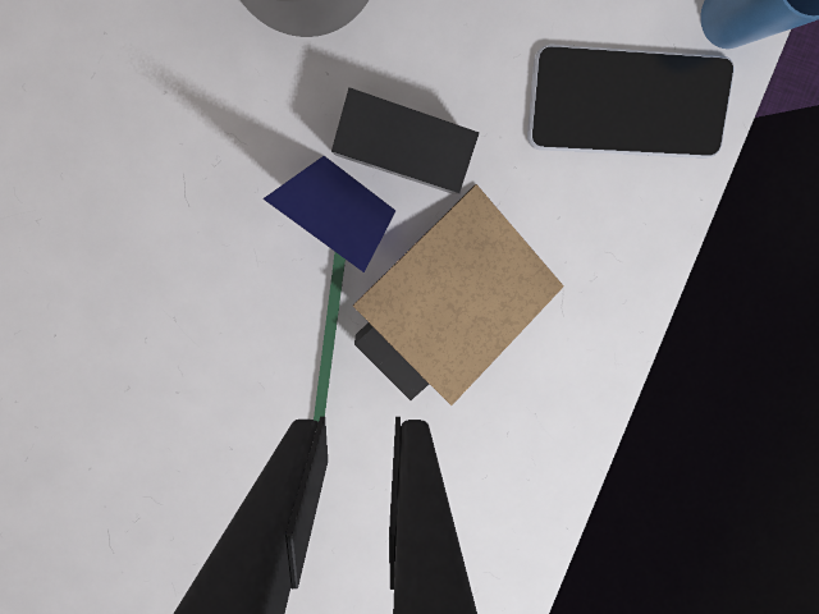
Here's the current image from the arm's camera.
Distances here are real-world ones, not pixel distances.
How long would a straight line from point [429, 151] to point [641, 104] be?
approx. 0.18 metres
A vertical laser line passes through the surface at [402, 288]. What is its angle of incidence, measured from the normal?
approx. 14 deg
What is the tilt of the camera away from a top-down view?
approx. 13 deg
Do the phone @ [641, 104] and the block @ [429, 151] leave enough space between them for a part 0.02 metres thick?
yes
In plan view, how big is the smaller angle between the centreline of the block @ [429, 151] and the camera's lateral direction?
approx. 18 deg
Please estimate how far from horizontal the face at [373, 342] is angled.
approx. 0 deg
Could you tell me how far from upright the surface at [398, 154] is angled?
approx. 90 deg
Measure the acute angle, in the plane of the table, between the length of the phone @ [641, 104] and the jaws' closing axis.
approx. 2 deg
